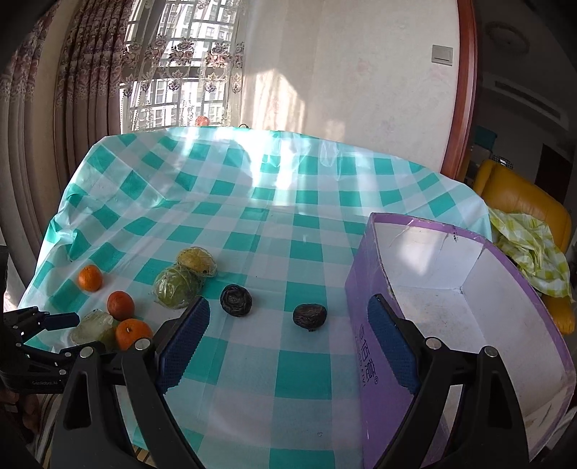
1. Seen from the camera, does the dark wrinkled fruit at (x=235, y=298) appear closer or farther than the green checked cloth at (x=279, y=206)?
closer
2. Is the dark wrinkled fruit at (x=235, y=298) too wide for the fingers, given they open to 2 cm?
yes
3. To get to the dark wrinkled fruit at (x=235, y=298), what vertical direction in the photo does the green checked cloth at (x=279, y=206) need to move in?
down
